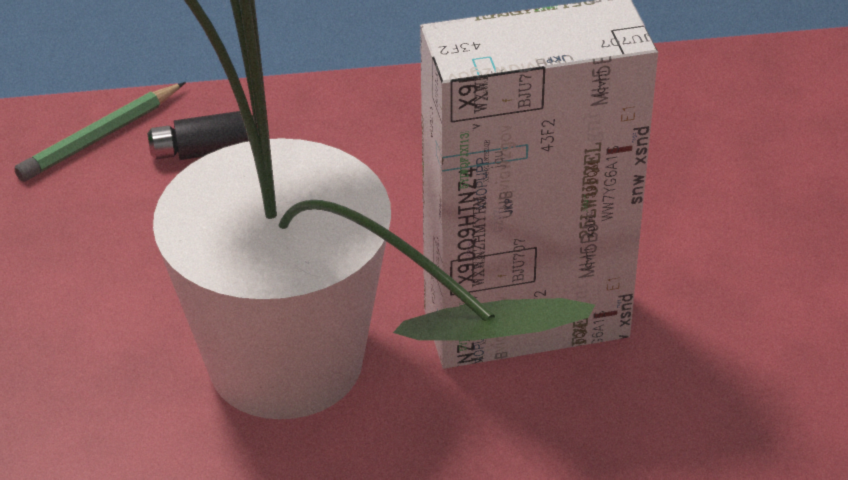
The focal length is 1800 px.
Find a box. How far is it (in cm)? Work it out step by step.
Position in the image: (536, 166)
Edges: (423, 185), (644, 182)
Apparent size = sqrt((644 - 423)**2 + (185 - 182)**2) = 221 px
Real size ~ 9.3 cm
Depth = focal length * real size / apparent size = 1800 * 9.3 / 221 = 75.7 cm
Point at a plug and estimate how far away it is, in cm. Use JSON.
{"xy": [197, 136], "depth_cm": 89.9}
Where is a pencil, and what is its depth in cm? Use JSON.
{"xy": [93, 133], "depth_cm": 91.7}
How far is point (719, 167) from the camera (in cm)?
90.4
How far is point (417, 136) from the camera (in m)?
0.92
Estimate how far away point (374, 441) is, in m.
0.78
